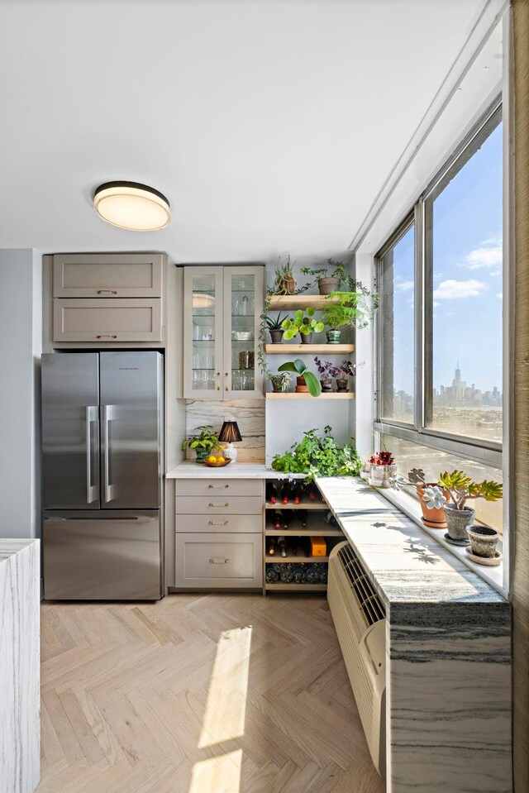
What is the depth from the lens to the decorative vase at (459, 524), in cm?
145.2
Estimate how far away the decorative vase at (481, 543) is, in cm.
129.5
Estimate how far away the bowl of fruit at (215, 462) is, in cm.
302.1
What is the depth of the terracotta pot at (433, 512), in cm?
162.1
